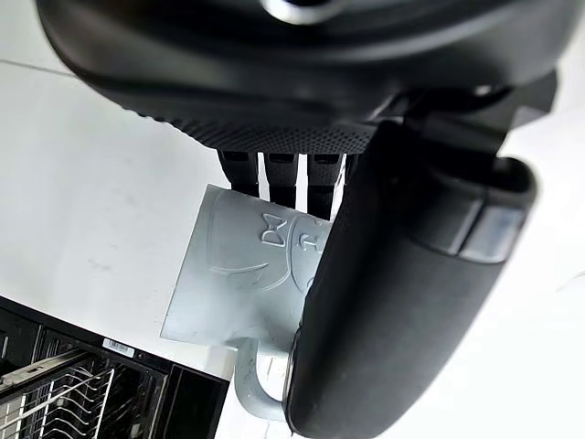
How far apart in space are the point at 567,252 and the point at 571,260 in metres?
0.015

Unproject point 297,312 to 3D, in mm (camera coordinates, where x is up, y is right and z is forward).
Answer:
(-33, -3, 113)

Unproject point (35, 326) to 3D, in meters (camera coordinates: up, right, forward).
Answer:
(-0.164, -0.471, 0.465)

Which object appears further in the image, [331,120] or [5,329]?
[5,329]

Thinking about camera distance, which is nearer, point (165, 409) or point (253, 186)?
point (253, 186)

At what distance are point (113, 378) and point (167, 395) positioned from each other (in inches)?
4.22

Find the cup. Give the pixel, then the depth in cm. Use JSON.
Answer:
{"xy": [240, 274], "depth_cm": 11.2}

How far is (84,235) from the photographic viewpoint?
0.454 metres

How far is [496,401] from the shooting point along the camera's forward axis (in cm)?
50.2

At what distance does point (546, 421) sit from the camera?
483mm

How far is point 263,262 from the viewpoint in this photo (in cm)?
11.6

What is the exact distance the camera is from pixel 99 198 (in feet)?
1.483

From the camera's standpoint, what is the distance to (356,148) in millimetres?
83

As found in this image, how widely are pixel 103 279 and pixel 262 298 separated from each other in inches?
18.41

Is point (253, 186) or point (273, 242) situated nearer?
point (273, 242)

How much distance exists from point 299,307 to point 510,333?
55.4 cm

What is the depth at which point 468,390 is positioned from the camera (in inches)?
19.74

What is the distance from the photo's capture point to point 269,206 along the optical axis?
125 millimetres
